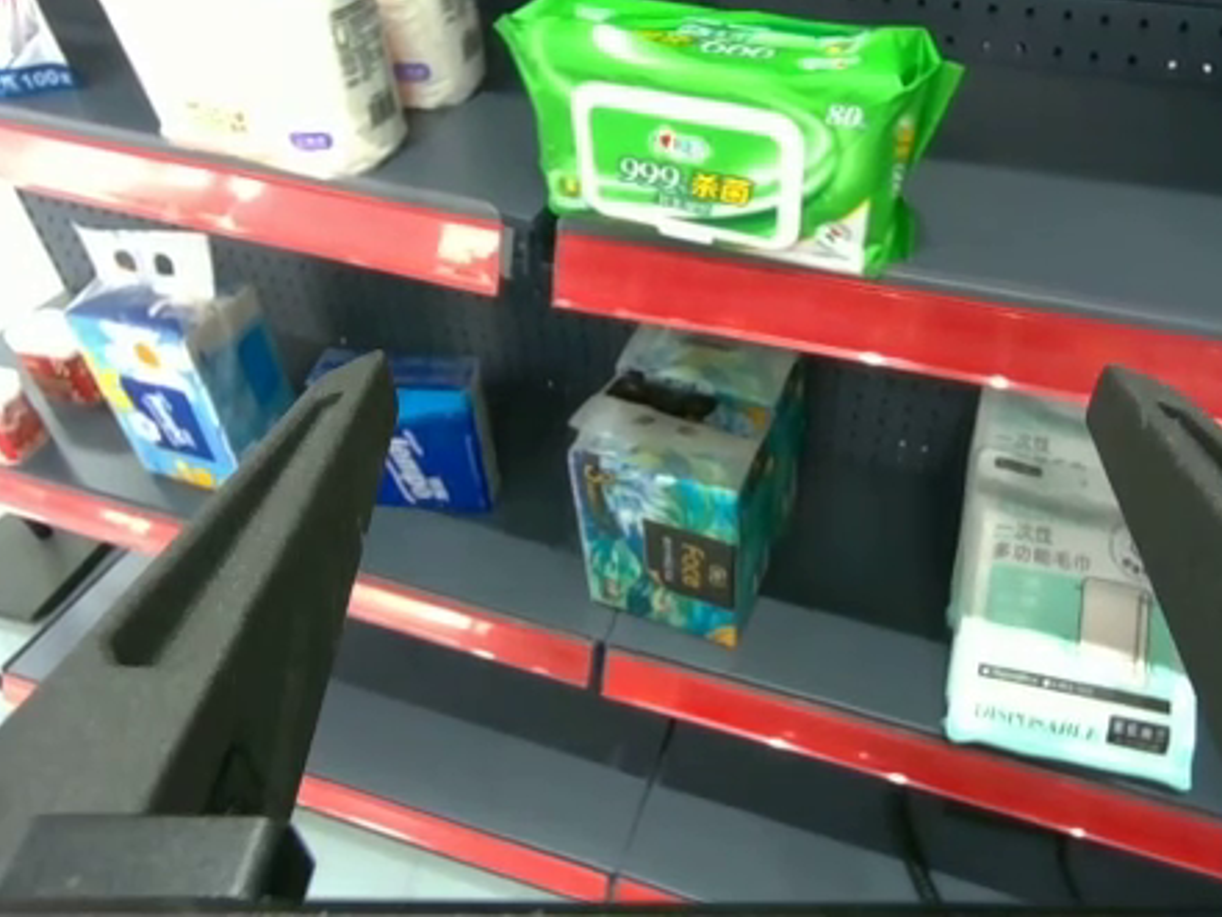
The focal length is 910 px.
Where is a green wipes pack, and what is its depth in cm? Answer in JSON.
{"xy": [724, 126], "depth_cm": 43.3}
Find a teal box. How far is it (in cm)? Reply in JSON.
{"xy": [683, 475], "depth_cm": 69.9}
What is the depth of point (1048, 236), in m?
0.483
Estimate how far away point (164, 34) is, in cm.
56.6
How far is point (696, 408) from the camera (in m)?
0.738
